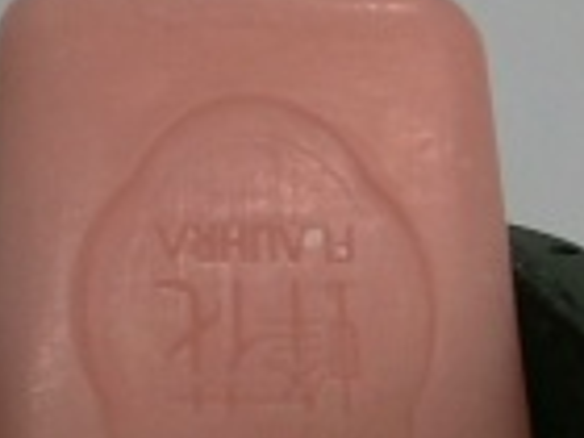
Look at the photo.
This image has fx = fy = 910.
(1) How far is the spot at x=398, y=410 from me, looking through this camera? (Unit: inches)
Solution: I'd say 3.2 inches.
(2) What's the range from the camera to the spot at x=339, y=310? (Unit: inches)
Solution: About 3.2 inches.
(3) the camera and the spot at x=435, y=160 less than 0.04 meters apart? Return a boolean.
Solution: false
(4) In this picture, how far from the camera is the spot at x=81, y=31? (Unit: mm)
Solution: Depth: 85 millimeters.
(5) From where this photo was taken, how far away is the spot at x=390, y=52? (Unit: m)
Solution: Approximately 0.091 meters.
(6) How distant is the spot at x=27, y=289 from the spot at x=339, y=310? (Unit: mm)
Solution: That's roughly 28 millimeters.
